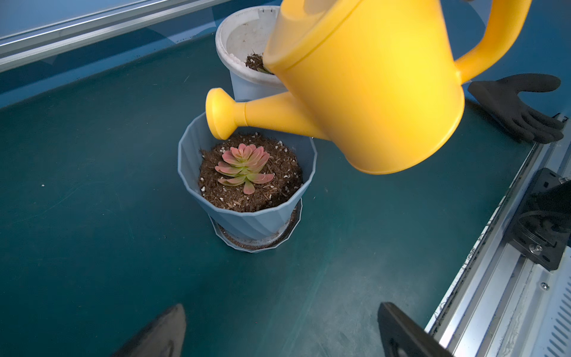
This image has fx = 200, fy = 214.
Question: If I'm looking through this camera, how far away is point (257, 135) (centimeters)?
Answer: 25.9 centimeters.

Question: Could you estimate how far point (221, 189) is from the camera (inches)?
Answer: 8.5 inches.

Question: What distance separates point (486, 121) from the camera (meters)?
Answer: 0.440 meters.

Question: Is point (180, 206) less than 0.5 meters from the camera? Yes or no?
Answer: Yes.

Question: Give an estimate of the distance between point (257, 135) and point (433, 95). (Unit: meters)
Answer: 0.192 meters.

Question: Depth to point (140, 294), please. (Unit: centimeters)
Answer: 24.6 centimeters.

